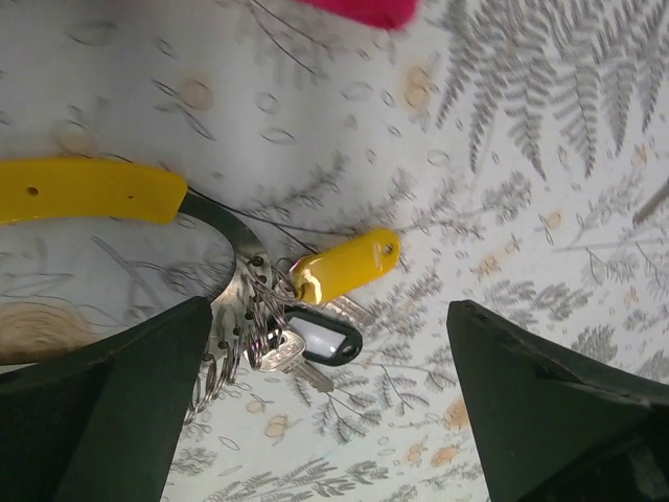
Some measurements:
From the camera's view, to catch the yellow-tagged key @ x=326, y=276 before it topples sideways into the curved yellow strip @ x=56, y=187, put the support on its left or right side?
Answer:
left
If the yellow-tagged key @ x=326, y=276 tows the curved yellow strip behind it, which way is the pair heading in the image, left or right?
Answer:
right
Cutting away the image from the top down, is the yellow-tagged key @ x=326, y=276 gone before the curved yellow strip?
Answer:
no
